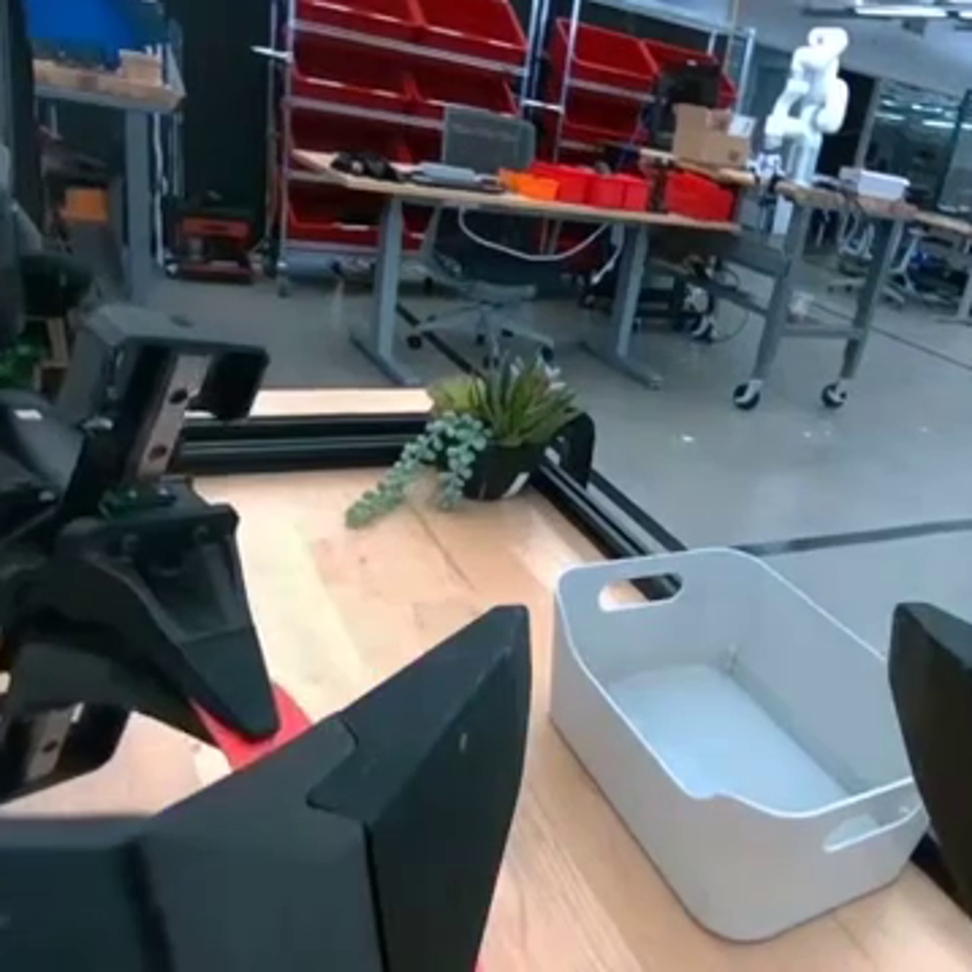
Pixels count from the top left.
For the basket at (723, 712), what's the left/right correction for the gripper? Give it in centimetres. Around 4.8 centimetres right.
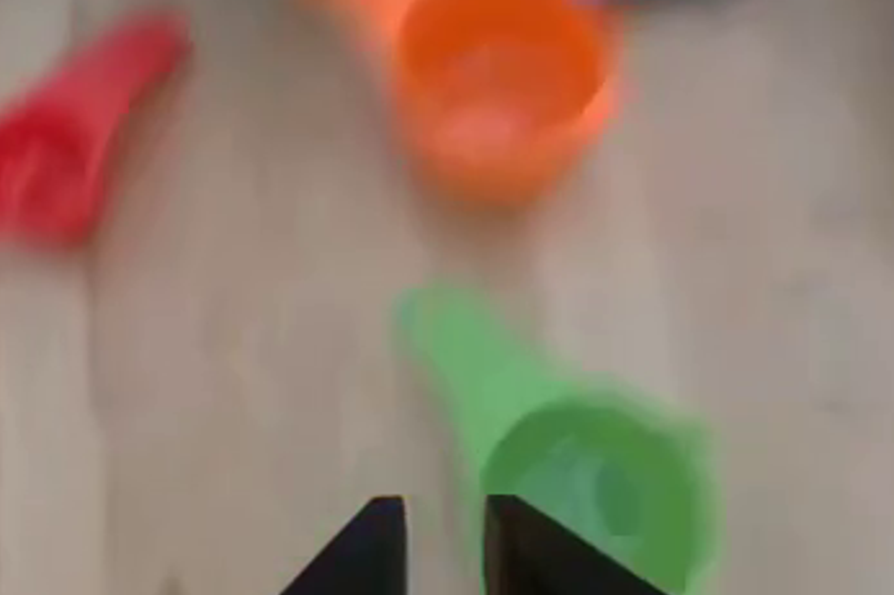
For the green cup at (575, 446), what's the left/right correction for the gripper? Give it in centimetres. Around 6.5 centimetres right.
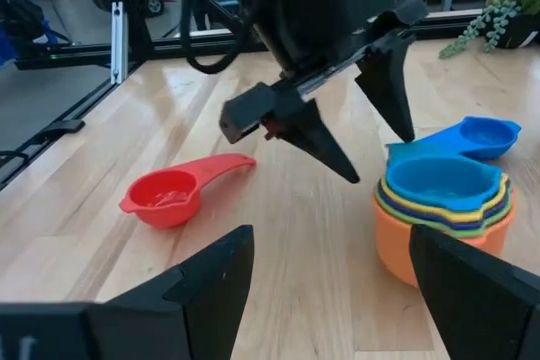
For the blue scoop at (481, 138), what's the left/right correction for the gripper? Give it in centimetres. Around 17.5 centimetres right.
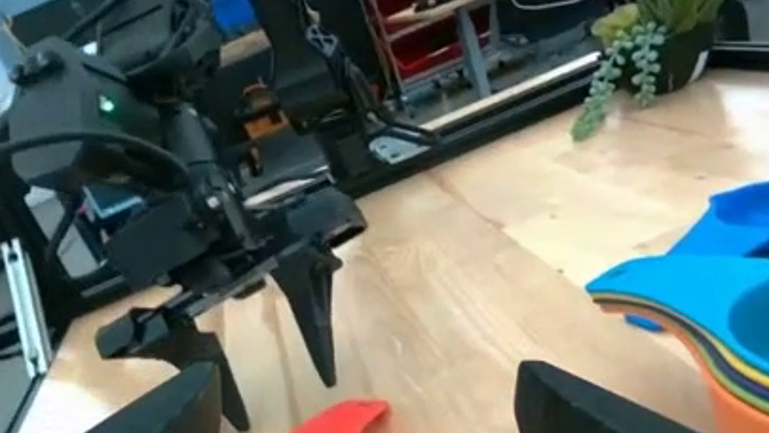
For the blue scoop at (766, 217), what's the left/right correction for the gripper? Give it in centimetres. Around 24.7 centimetres right.
